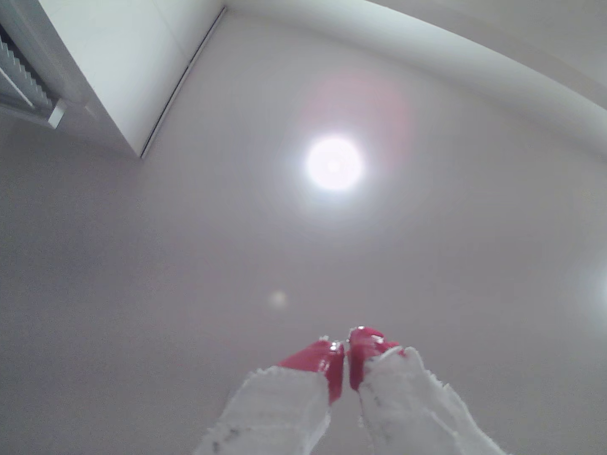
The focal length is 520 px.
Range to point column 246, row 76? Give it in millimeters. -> About 793 mm.
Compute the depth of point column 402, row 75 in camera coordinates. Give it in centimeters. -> It's 79.4 cm away.
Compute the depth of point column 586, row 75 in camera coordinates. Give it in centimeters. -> About 69.9 cm.
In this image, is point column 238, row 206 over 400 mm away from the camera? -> Yes
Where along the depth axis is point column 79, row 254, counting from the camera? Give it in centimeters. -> Around 73.0 cm.
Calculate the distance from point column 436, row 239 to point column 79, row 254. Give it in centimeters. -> Estimated: 53.2 cm.
